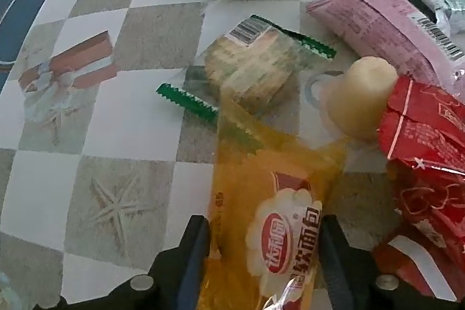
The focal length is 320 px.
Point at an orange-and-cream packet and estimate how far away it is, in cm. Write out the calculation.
Position in the image: (271, 183)
Endpoints: (211, 226), (317, 252)
Span in pixels = sqrt((317 - 211)^2 + (252 - 226)^2) = 109 px
Actual span: about 3.9 cm
Depth = focal length * actual span / span in pixels = 320 * 3.9 / 109 = 11.4 cm
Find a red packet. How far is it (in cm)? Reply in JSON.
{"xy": [428, 180], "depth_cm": 9.9}
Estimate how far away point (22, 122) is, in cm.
19.1
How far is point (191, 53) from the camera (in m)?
0.198
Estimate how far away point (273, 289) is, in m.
0.096
